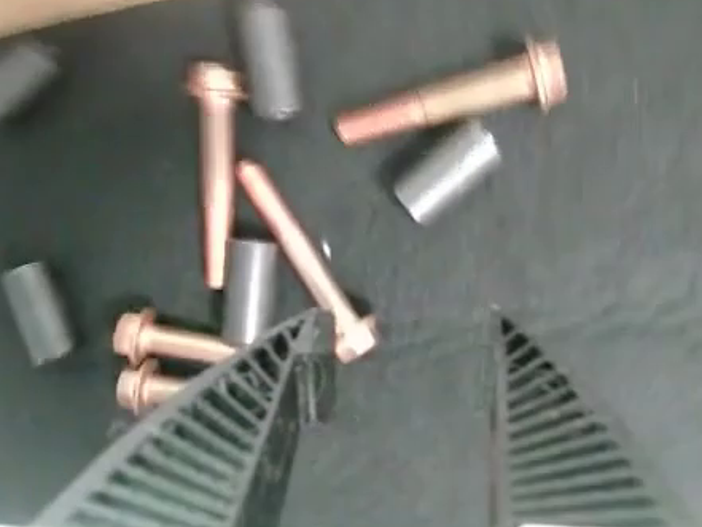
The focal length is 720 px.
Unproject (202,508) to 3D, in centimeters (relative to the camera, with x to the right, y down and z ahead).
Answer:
(-1.7, 2.9, 8.7)

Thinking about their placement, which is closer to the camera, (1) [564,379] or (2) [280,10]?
(1) [564,379]

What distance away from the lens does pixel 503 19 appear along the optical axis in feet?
0.818

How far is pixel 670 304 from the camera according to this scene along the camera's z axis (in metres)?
0.238

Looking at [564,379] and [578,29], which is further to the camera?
[578,29]

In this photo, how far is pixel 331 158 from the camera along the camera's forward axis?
0.263m

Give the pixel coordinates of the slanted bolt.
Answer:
(296, 249)

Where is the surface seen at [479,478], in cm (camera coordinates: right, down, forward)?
(4.4, 7.4, 25.4)

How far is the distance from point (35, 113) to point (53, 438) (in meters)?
0.130

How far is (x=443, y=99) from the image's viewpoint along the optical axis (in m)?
0.245

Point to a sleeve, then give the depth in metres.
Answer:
(249, 287), 0.254 metres

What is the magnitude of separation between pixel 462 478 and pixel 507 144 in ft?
0.383

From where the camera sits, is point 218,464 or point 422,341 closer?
point 218,464

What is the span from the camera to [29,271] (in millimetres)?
279

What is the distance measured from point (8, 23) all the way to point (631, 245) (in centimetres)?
23.8

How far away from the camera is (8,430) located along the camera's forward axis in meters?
0.298

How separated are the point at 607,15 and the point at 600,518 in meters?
0.203

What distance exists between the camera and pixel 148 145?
11.05 inches

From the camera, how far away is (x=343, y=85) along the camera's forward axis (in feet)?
0.858
